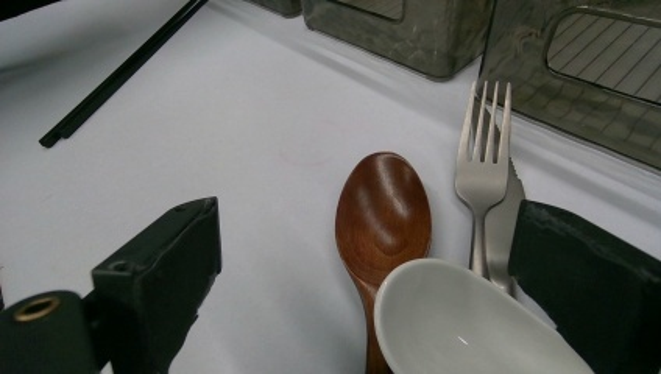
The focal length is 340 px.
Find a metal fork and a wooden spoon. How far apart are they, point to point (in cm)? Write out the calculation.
Metal fork: at (482, 167), depth ≈ 16.1 cm
Wooden spoon: at (384, 215), depth ≈ 14.4 cm
Gap in the image plane ≈ 5.4 cm
Depth gap = 16.1 - 14.4 = 1.7 cm
Total distance = √(gap in the image plane² + depth gap²) = √(5.4² + 1.7²) = 5.7 cm
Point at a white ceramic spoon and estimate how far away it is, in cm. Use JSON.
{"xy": [455, 329], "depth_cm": 10.7}
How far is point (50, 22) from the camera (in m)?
0.396
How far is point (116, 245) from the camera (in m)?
0.171
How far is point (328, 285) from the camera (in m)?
0.142
